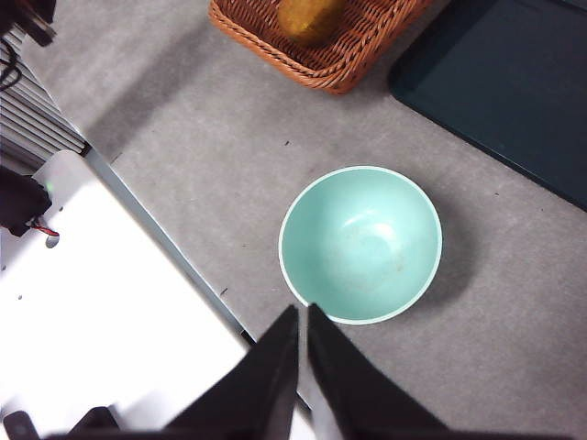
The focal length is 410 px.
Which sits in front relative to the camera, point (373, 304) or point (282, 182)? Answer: Point (373, 304) is the nearer one.
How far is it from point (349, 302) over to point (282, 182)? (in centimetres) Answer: approx 14.1 cm
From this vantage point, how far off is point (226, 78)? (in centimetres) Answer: 46.9 cm.
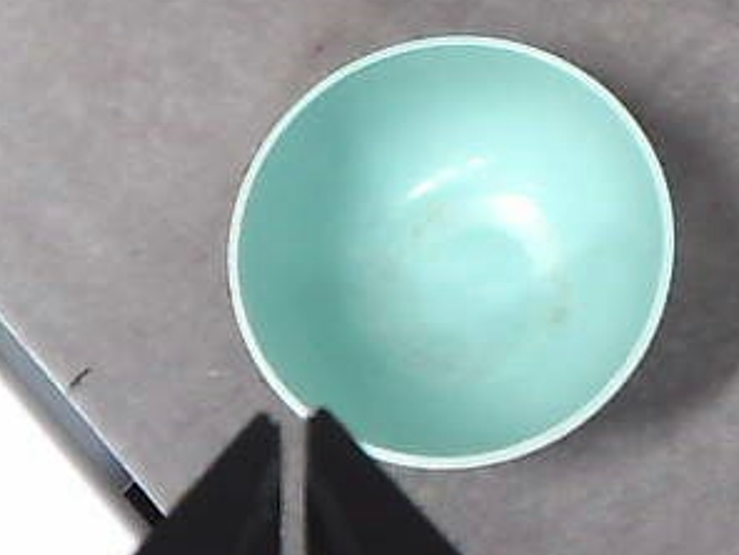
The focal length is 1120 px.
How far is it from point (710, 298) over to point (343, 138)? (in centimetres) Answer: approx 11.6 cm
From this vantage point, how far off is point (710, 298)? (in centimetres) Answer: 33.7 cm.
